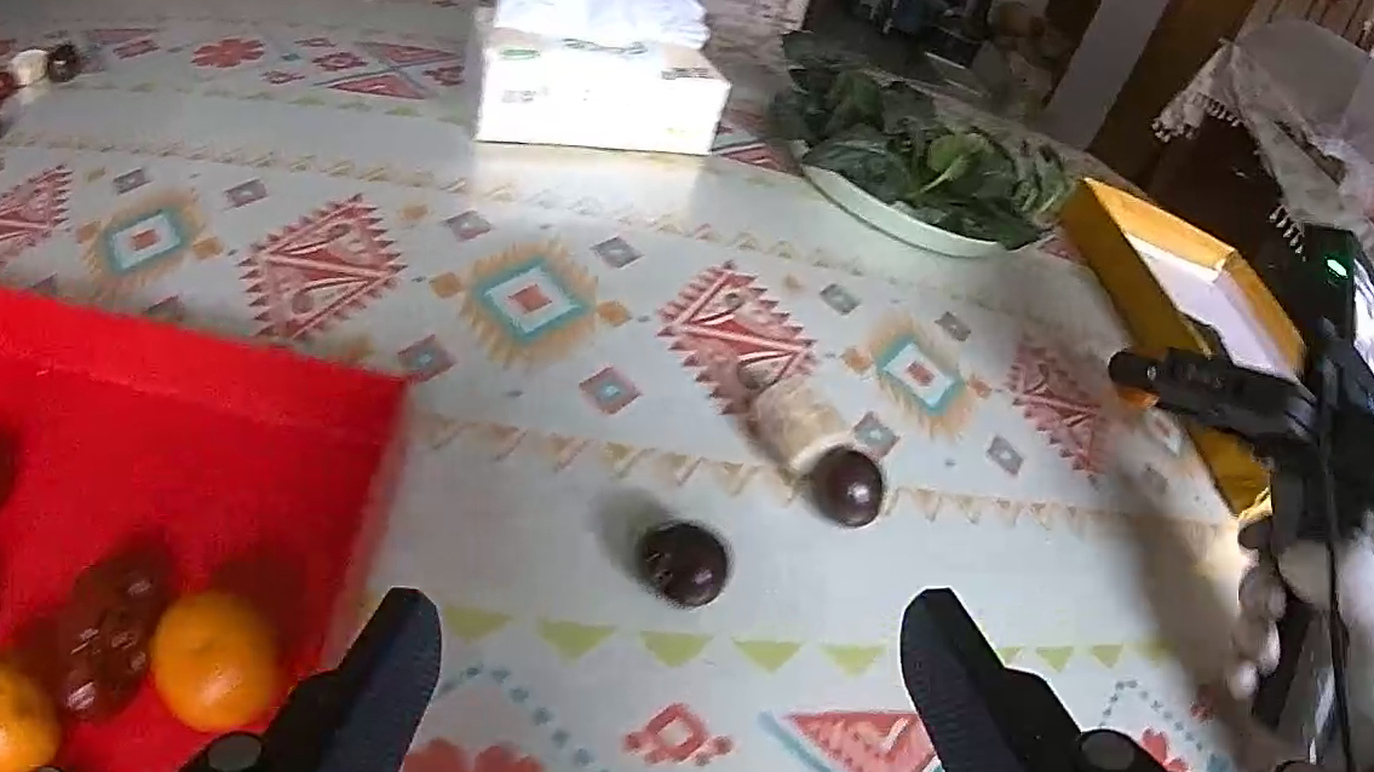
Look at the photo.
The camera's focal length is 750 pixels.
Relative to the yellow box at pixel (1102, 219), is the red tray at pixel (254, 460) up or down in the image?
down
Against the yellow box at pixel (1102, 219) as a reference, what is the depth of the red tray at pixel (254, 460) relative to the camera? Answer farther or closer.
closer
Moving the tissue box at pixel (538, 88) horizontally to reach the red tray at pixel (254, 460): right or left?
left
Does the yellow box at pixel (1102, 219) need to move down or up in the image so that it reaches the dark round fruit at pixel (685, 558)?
down
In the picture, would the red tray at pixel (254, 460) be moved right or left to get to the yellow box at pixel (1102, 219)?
right
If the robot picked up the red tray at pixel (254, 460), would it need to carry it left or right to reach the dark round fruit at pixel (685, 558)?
right
